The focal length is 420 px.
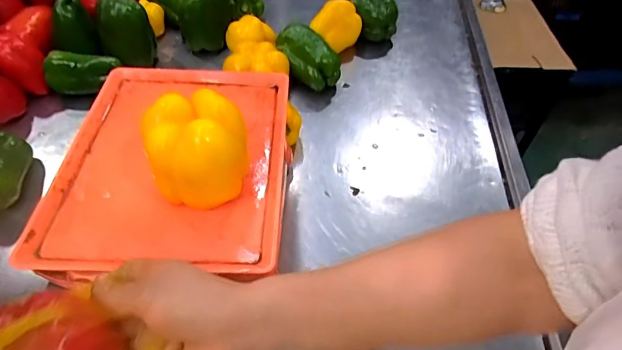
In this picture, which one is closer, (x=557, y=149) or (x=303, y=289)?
(x=303, y=289)

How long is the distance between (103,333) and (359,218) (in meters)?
0.352

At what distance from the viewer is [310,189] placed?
1.932 feet

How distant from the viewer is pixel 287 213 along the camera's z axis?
0.552 meters

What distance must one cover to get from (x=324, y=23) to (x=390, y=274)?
56.5 centimetres

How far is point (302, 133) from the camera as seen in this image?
2.194 feet

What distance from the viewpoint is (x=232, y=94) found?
0.547 metres

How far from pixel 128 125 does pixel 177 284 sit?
0.270 m

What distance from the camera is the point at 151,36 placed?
73.2cm

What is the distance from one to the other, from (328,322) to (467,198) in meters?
0.376

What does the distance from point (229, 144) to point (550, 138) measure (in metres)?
1.868

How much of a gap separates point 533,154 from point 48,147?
1.921 metres

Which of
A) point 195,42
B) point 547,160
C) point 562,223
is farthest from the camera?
point 547,160

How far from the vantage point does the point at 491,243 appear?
29.6 centimetres

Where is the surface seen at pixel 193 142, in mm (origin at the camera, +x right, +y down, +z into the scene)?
(-103, -29, 365)

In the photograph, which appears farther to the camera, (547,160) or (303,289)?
(547,160)

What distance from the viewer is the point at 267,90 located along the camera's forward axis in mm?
548

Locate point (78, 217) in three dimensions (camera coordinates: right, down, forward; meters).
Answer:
(-0.230, 0.043, 0.413)

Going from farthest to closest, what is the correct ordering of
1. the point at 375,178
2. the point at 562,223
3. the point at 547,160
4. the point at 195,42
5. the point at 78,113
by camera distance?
the point at 547,160 → the point at 195,42 → the point at 78,113 → the point at 375,178 → the point at 562,223

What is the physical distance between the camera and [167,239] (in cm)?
39.8

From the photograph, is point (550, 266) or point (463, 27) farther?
point (463, 27)

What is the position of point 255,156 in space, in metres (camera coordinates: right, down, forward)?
(-0.063, -0.020, 0.471)

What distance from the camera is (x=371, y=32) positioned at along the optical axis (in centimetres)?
80.1
